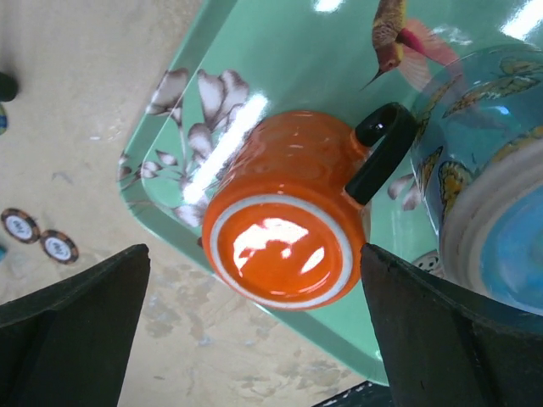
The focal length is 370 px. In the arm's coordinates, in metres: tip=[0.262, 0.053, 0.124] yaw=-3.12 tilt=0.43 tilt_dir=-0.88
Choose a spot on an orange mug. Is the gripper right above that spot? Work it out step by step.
Orange mug: at (282, 229)
Going straight down, the gripper lands at: (268, 239)
Gap right in the image ≈ 0.007 m
Gap up in the image ≈ 0.007 m
Image right, in the arm's axes = (cos(yaw), sin(yaw)) = (cos(-3.12), sin(-3.12)) = (-1.000, -0.022)
Image up, in the arm's axes = (-sin(yaw), cos(yaw)) = (0.022, -1.000)
Move = gap right · image right + gap up · image up = 0.007 · (-1.000, -0.022) + 0.007 · (0.022, -1.000) = (-0.007, -0.007) m
Target = tip + move = (0.262, 0.053) + (-0.007, -0.007) = (0.255, 0.046) m
Length of the move = √((-0.007)² + (-0.007)²) = 0.010 m
Lined up (within 0.02 m)? 0.010 < 0.02, so yes
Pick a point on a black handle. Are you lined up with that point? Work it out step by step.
Black handle: at (395, 129)
Going straight down, the gripper lands at: (268, 239)
Gap right in the image ≈ 0.050 m
Gap up in the image ≈ 0.049 m
Image right, in the arm's axes = (cos(yaw), sin(yaw)) = (cos(-3.12), sin(-3.12)) = (-1.000, -0.022)
Image up, in the arm's axes = (-sin(yaw), cos(yaw)) = (0.022, -1.000)
Move = gap right · image right + gap up · image up = 0.050 · (-1.000, -0.022) + 0.049 · (0.022, -1.000) = (-0.049, -0.050) m
Target = tip + move = (0.262, 0.053) + (-0.049, -0.050) = (0.213, 0.003) m
Length of the move = √((-0.049)² + (-0.050)²) = 0.070 m
Lined up (within 0.02 m)? 0.070 ≥ 0.02, so no
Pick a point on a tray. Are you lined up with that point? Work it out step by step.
Tray: at (280, 55)
Going straight down, the gripper lands at: (268, 239)
Gap right in the image ≈ -0.013 m (measured parallel to the ground, though from here the point appears right of the landing spot)
Gap up in the image ≈ 0.073 m
Image right, in the arm's axes = (cos(yaw), sin(yaw)) = (cos(-3.12), sin(-3.12)) = (-1.000, -0.022)
Image up, in the arm's axes = (-sin(yaw), cos(yaw)) = (0.022, -1.000)
Move = gap right · image right + gap up · image up = -0.013 · (-1.000, -0.022) + 0.073 · (0.022, -1.000) = (0.015, -0.073) m
Target = tip + move = (0.262, 0.053) + (0.015, -0.073) = (0.277, -0.020) m
Length of the move = √(0.015² + (-0.073)²) = 0.075 m
Lined up (within 0.02 m)? 0.075 ≥ 0.02, so no
